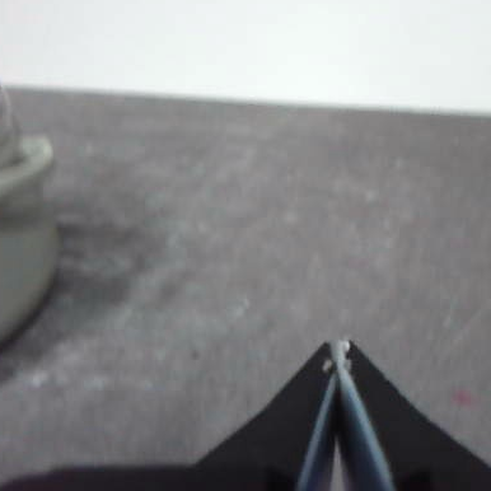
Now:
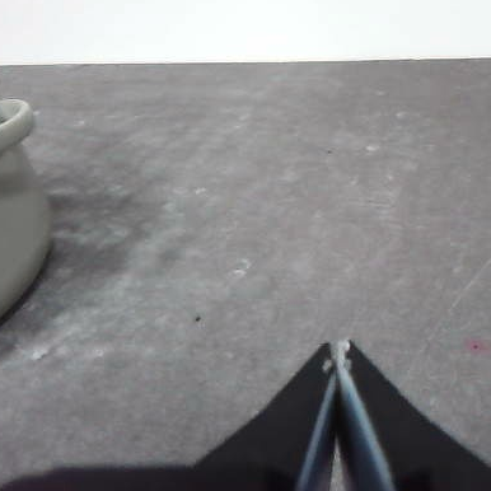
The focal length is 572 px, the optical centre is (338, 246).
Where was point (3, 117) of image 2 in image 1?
[23, 154]
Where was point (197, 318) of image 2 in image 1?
[195, 354]
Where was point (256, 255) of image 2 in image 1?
[255, 294]
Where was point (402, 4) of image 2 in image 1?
[406, 57]
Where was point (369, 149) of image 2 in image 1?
[368, 196]
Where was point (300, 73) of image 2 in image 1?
[305, 115]
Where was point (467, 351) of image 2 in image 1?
[454, 403]
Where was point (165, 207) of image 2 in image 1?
[169, 241]
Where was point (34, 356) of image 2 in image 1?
[35, 383]
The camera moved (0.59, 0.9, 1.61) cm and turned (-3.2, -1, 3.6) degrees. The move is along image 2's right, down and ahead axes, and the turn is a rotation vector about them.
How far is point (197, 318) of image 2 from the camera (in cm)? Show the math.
In image 1: (195, 354)
Lens distortion: small
Corrected for the turn = (195, 354) rotated by (3.2, 1, -3.6) degrees = (213, 329)
Shift in x = 213 − 197 = 16 px
Pixels from centre = 213 − 338 = -125 px
Depth = (focal length × move right − pixels from centre × move ahead) ÷ shift = (572 × 0.59 − (-125) × 1.61) ÷ 16 = (337.48 − (-201.25)) ÷ 16 = 538.73 ÷ 16 = 33.7 cm
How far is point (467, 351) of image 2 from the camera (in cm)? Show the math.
In image 1: (454, 403)
Lens distortion: small
Corrected for the turn = (454, 403) rotated by (3.2, 1, -3.6) degrees = (471, 362)
Shift in y = 362 − 351 = 11 px
Pixels from centre = 362 − 246 = 116 px
Depth = (focal length × move down − pixels from centre × move ahead) ÷ shift = (572 × 0.9 − 116 × 1.61) ÷ 11 = (514.8 − 186.76) ÷ 11 = 328.04 ÷ 11 = 29.8 cm
